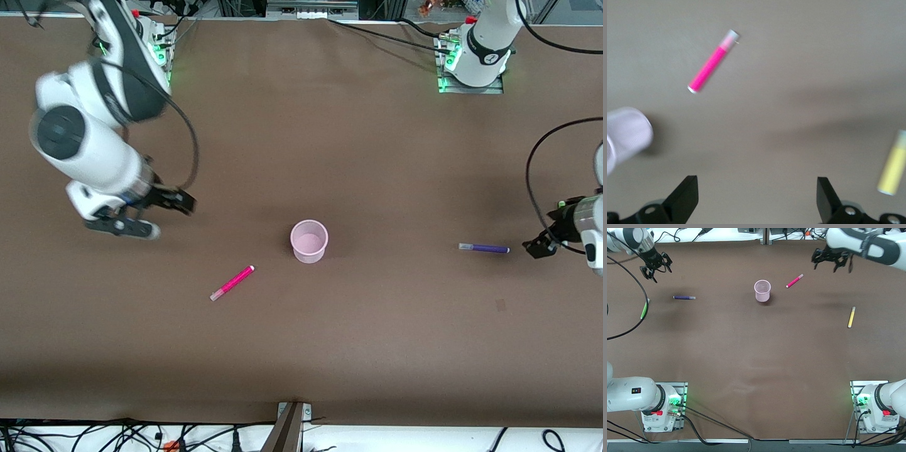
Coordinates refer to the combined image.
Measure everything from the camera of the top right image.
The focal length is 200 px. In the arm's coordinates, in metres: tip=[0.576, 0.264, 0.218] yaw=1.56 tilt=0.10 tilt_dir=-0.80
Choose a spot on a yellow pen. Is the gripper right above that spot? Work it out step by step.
Yellow pen: at (896, 162)
Going straight down, the gripper lands at: (773, 118)
Gap right in the image ≈ 0.237 m
Gap up in the image ≈ -0.087 m
Image right, in the arm's axes = (cos(yaw), sin(yaw)) = (cos(1.56), sin(1.56)) = (0.011, 1.000)
Image up, in the arm's axes = (-sin(yaw), cos(yaw)) = (-1.000, 0.011)
Move = gap right * image right + gap up * image up = 0.237 * (0.011, 1.000) + (-0.087) * (-1.000, 0.011) = (0.090, 0.236) m
Goal = tip + move = (0.576, 0.264) + (0.090, 0.236) = (0.666, 0.500) m
Length of the move = sqrt(0.090^2 + 0.236^2) = 0.253 m
Lined up (within 0.02 m)? 0.253 >= 0.02, so no
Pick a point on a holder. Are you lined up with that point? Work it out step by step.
Holder: at (625, 137)
Going straight down, the gripper lands at: (773, 118)
Gap right in the image ≈ -0.242 m
Gap up in the image ≈ -0.017 m
Image right, in the arm's axes = (cos(yaw), sin(yaw)) = (cos(1.56), sin(1.56)) = (0.011, 1.000)
Image up, in the arm's axes = (-sin(yaw), cos(yaw)) = (-1.000, 0.011)
Move = gap right * image right + gap up * image up = -0.242 * (0.011, 1.000) + (-0.017) * (-1.000, 0.011) = (0.014, -0.242) m
Goal = tip + move = (0.576, 0.264) + (0.014, -0.242) = (0.590, 0.022) m
Length of the move = sqrt(0.014^2 + (-0.242)^2) = 0.242 m
Lined up (within 0.02 m)? 0.242 >= 0.02, so no
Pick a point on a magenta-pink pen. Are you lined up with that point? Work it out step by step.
Magenta-pink pen: at (713, 62)
Going straight down, the gripper lands at: (773, 118)
Gap right in the image ≈ -0.106 m
Gap up in the image ≈ 0.105 m
Image right, in the arm's axes = (cos(yaw), sin(yaw)) = (cos(1.56), sin(1.56)) = (0.011, 1.000)
Image up, in the arm's axes = (-sin(yaw), cos(yaw)) = (-1.000, 0.011)
Move = gap right * image right + gap up * image up = -0.106 * (0.011, 1.000) + 0.105 * (-1.000, 0.011) = (-0.106, -0.105) m
Goal = tip + move = (0.576, 0.264) + (-0.106, -0.105) = (0.470, 0.159) m
Length of the move = sqrt((-0.106)^2 + (-0.105)^2) = 0.149 m
Lined up (within 0.02 m)? 0.149 >= 0.02, so no
